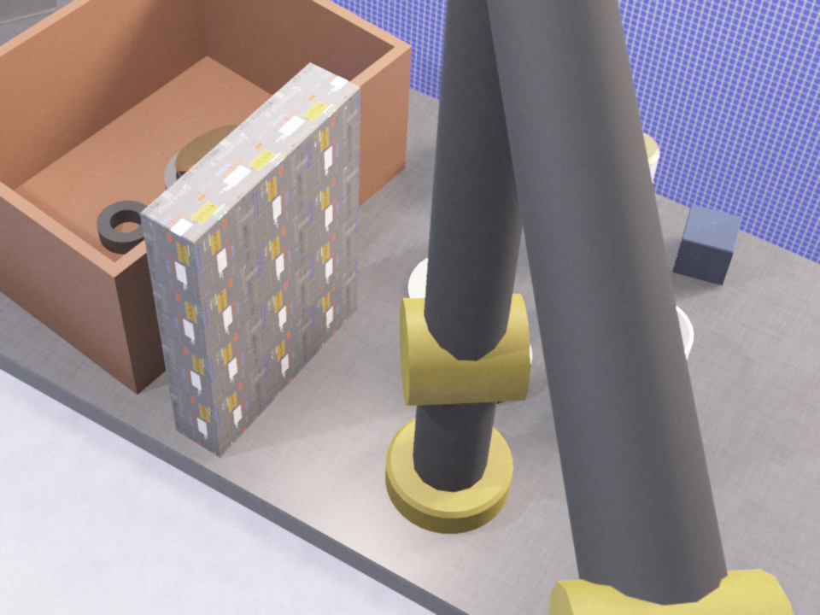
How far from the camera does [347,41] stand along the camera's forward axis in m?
1.384

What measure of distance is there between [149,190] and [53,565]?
94.6 cm

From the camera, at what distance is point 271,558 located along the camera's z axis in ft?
7.146

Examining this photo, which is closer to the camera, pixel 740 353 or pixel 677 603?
pixel 677 603

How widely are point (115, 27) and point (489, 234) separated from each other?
0.663m

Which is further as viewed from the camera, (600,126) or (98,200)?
(98,200)

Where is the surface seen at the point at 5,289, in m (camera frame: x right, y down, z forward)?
(-0.397, -0.018, 1.325)

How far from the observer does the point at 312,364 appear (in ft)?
4.259

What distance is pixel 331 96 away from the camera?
1.107 m

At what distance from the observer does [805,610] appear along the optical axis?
1.154 metres

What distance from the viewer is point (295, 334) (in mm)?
1242

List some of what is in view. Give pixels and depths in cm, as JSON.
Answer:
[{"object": "box", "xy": [257, 256], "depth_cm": 110.0}]

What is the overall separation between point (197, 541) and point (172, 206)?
1.266 metres

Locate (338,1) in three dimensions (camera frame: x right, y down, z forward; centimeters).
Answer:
(-10.8, -46.4, 204.3)

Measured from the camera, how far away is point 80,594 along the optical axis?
83.60 inches

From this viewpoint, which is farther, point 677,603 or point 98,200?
point 98,200

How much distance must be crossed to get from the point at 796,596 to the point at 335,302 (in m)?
0.493

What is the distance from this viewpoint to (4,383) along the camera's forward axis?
7.786 feet
